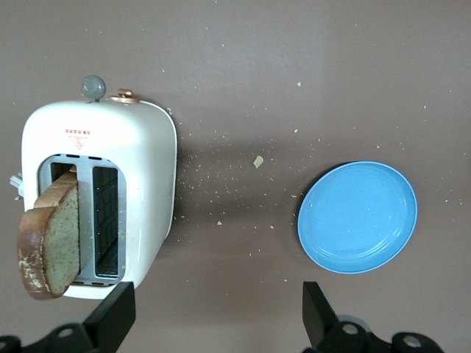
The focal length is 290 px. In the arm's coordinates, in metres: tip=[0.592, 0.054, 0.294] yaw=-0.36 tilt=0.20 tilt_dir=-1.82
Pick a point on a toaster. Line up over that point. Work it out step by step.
Toaster: pixel (118, 139)
Where the gripper would land: (226, 164)
Offset right in the picture ≈ -0.101 m
Offset up in the picture ≈ 0.067 m
Picture right, in the arm's axes = (cos(yaw), sin(yaw)) = (cos(-0.36), sin(-0.36)) = (0.936, -0.352)
Picture up, in the arm's axes = (-sin(yaw), cos(yaw)) = (0.352, 0.936)
Move = offset right × picture right + offset up × picture up = -0.101 × (0.936, -0.352) + 0.067 × (0.352, 0.936) = (-0.071, 0.098) m
New position = tip + move = (0.592, 0.054) + (-0.071, 0.098) = (0.521, 0.152) m
Distance to move = √((-0.071)² + 0.098²) = 0.121 m
Lined up before moving (within 0.02 m)? 0.121 ≥ 0.02, so no
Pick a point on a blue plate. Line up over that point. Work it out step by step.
Blue plate: pixel (357, 220)
Where the gripper would land: (226, 164)
Offset right in the picture ≈ 0.219 m
Offset up in the picture ≈ -0.101 m
Picture right, in the arm's axes = (cos(yaw), sin(yaw)) = (cos(-0.36), sin(-0.36)) = (0.936, -0.352)
Picture up, in the arm's axes = (-sin(yaw), cos(yaw)) = (0.352, 0.936)
Move = offset right × picture right + offset up × picture up = 0.219 × (0.936, -0.352) + (-0.101) × (0.352, 0.936) = (0.169, -0.172) m
New position = tip + move = (0.592, 0.054) + (0.169, -0.172) = (0.761, -0.118) m
Distance to move = √(0.169² + (-0.172)²) = 0.241 m
Lined up before moving (within 0.02 m)? 0.241 ≥ 0.02, so no
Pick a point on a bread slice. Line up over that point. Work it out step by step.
Bread slice: pixel (48, 235)
Where the gripper would land: (226, 164)
Offset right in the picture ≈ -0.152 m
Offset up in the picture ≈ -0.008 m
Picture right, in the arm's axes = (cos(yaw), sin(yaw)) = (cos(-0.36), sin(-0.36)) = (0.936, -0.352)
Picture up, in the arm's axes = (-sin(yaw), cos(yaw)) = (0.352, 0.936)
Move = offset right × picture right + offset up × picture up = -0.152 × (0.936, -0.352) + (-0.008) × (0.352, 0.936) = (-0.145, 0.046) m
New position = tip + move = (0.592, 0.054) + (-0.145, 0.046) = (0.447, 0.100) m
Distance to move = √((-0.145)² + 0.046²) = 0.152 m
Lined up before moving (within 0.02 m)? 0.152 ≥ 0.02, so no
